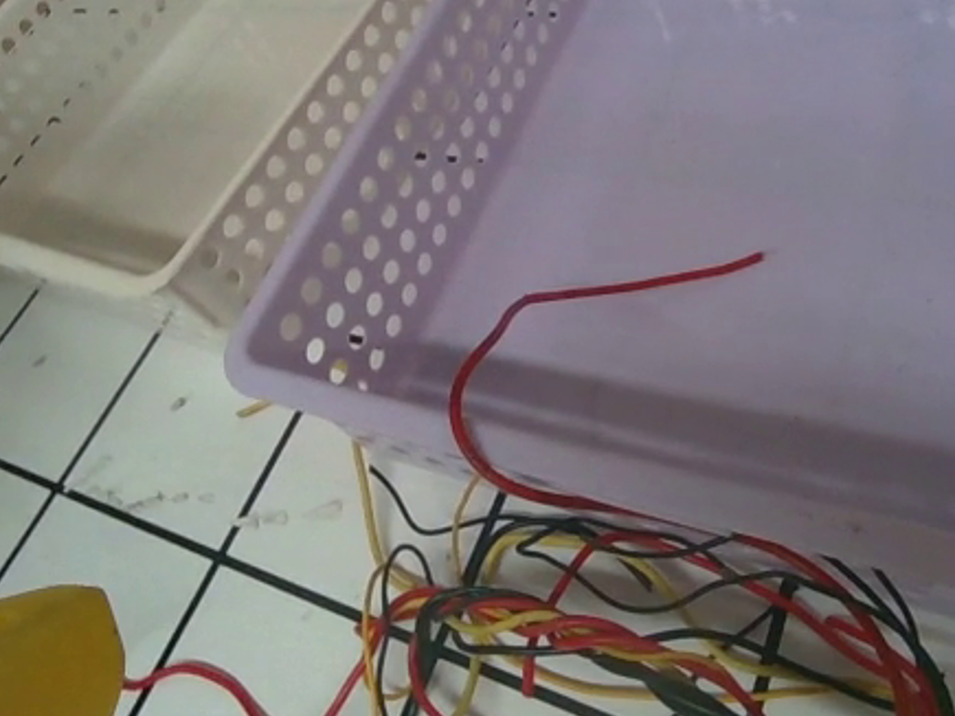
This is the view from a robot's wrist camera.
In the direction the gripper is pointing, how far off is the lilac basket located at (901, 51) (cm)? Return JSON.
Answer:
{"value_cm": 29}
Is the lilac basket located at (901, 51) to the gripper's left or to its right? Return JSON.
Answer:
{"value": "right"}
